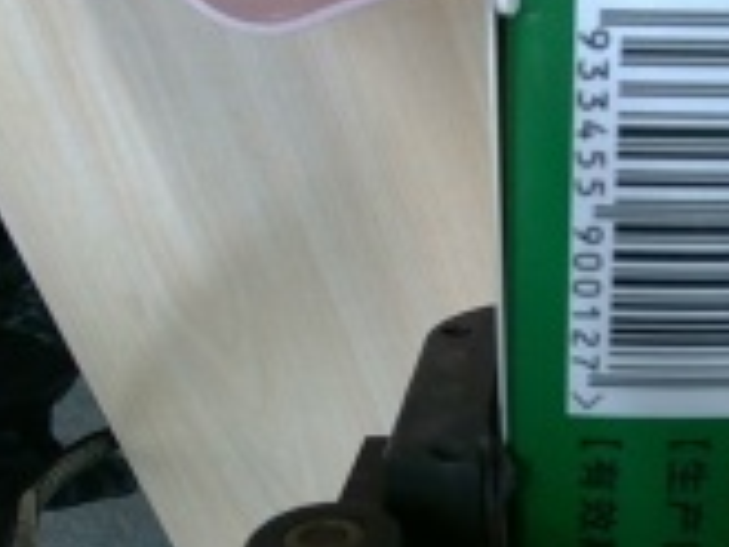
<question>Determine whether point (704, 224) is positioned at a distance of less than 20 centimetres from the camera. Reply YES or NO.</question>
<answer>YES</answer>
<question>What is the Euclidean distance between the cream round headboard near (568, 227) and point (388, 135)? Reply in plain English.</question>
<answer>No cream round headboard in view, so I can't say.</answer>
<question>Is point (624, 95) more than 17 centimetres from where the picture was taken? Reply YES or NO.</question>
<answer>NO</answer>
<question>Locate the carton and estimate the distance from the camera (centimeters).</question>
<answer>(691, 193), 6.9 centimetres</answer>
